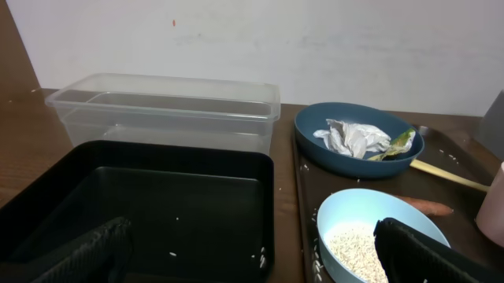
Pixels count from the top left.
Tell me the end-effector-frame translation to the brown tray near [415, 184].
23.6 centimetres right, then 14.7 centimetres down, then 23.6 centimetres forward
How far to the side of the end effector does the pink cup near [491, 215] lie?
26.8 centimetres right
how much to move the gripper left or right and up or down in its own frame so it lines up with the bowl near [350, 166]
13.5 centimetres right, then 11.5 centimetres down
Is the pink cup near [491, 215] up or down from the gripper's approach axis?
down
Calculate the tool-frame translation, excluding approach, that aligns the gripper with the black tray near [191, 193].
8.1 centimetres left, then 13.7 centimetres down
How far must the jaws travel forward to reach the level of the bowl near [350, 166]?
23.5 centimetres
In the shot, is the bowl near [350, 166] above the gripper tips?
yes
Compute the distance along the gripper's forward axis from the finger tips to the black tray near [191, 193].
20.1 centimetres
